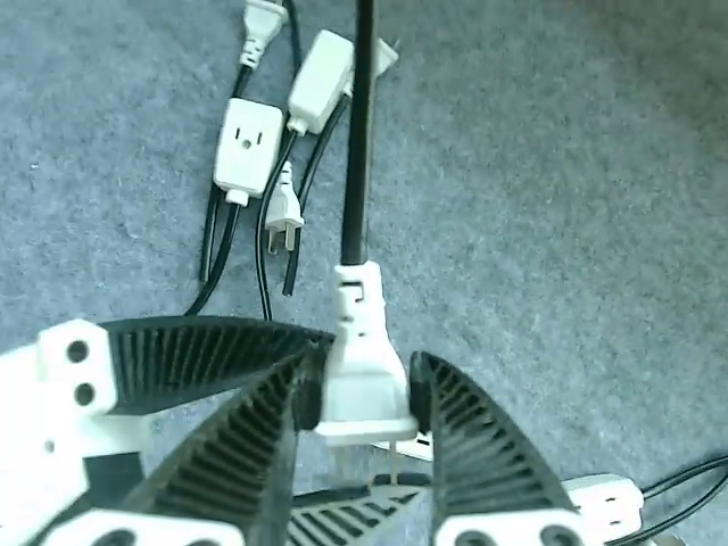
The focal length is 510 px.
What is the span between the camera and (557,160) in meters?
0.321

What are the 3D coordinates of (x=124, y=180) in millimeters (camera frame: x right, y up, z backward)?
(-146, 54, -297)

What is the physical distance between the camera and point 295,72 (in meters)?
0.311

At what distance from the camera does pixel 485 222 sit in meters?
0.312

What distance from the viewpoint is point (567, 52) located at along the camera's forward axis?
329 mm

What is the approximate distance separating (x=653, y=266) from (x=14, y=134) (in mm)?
388

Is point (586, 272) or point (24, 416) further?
point (586, 272)

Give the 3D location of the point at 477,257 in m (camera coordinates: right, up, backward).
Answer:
(0.060, 0.010, -0.309)

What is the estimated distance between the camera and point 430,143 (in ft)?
1.032

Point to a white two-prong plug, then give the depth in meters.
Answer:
(362, 377), 0.119 meters

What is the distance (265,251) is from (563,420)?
0.657ft

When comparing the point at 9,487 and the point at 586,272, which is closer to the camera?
the point at 9,487

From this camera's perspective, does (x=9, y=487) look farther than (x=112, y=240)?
No

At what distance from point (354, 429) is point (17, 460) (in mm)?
78

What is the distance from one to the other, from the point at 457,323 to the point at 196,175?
176 millimetres

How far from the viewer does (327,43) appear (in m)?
0.285

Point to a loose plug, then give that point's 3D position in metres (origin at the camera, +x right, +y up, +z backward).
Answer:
(286, 222), at (-0.051, 0.029, -0.285)

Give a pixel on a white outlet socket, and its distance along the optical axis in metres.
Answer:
[247, 141], 0.284 metres

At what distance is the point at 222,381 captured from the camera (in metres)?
0.143

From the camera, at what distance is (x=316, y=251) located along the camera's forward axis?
0.301 meters
